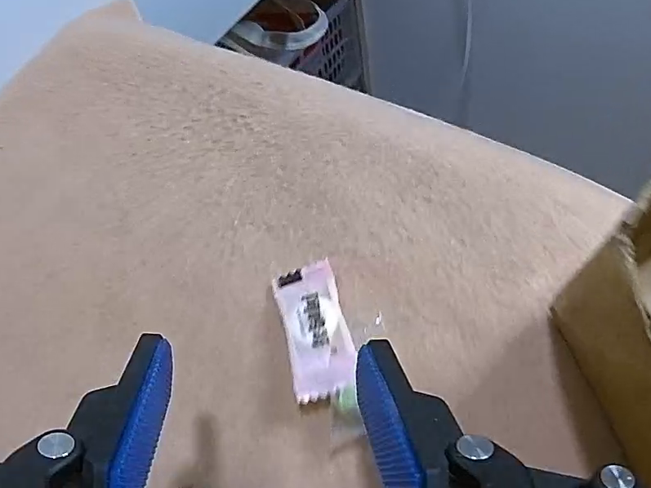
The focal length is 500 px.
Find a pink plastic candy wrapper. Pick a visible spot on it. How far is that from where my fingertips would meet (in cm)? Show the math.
Where the fingertips would meet: pixel (263, 361), depth: about 12.9 cm
Pink plastic candy wrapper: pixel (321, 349), depth: about 15.7 cm
Ahead = object depth - fingertip depth = 15.7 - 12.9 = 2.8 cm
Right of the fingertips: about 1.9 cm
Down from the fingertips: about 0.4 cm
Total distance = sqrt(ahead^2 + right^2 + down^2) = sqrt(2.8^2 + 1.9^2 + 0.4^2) = 3.4 cm
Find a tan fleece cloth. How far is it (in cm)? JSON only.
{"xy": [140, 184], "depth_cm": 22.2}
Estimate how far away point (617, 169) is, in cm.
58.2
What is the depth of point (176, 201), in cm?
21.2
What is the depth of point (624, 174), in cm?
57.8
